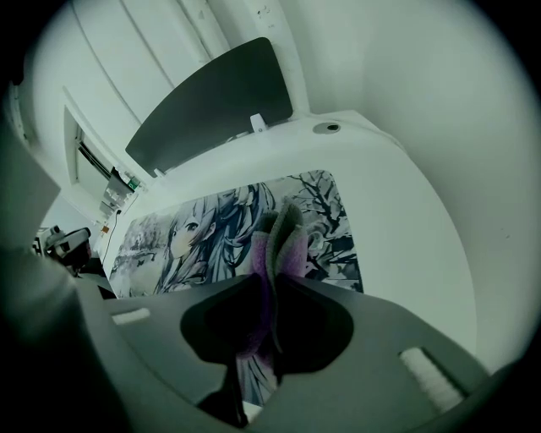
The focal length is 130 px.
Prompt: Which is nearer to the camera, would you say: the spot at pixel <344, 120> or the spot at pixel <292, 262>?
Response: the spot at pixel <292, 262>

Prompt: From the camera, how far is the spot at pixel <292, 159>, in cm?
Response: about 23.3 cm

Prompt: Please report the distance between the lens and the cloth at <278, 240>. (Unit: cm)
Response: about 10.5 cm

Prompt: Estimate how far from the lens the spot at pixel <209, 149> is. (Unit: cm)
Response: about 45.2 cm

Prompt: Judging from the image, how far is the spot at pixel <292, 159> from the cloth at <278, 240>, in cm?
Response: about 18.2 cm

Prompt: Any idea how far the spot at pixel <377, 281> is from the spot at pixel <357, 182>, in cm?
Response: about 12.7 cm

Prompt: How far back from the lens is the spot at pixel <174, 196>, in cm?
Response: about 33.7 cm

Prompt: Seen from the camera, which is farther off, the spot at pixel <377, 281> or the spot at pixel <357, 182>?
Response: the spot at pixel <357, 182>

